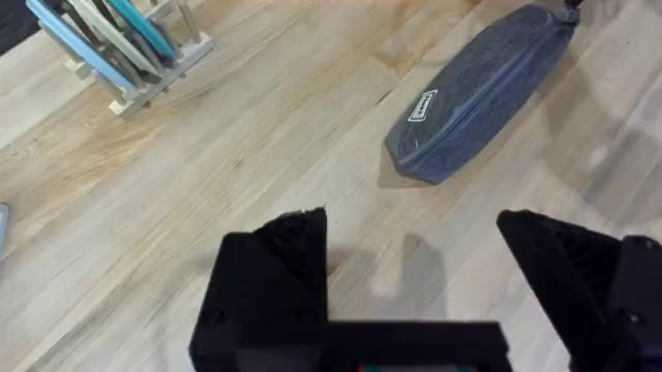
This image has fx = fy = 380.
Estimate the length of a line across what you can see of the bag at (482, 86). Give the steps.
Physical size ~ 8.5 cm
Endpoints: (452, 59), (513, 114)
Size in the image = sqrt((513 - 452)**2 + (114 - 59)**2) = 82 px
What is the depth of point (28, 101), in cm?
38.4
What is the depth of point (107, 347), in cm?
33.4
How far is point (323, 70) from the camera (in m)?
0.426
